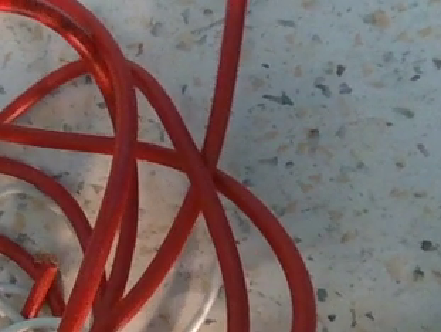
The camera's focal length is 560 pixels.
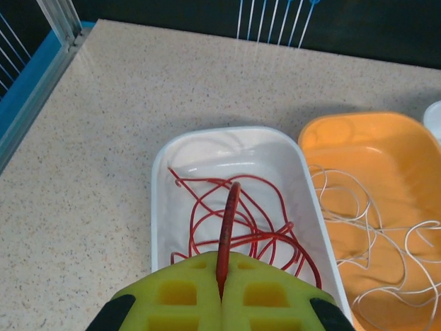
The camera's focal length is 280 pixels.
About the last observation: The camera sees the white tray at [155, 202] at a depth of 26.9 centimetres.
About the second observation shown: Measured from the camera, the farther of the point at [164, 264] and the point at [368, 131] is the point at [368, 131].
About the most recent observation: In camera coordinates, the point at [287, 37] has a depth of 47.4 centimetres.
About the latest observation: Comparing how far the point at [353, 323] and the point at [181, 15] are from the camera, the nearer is the point at [353, 323].
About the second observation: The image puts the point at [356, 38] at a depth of 45.5 centimetres.
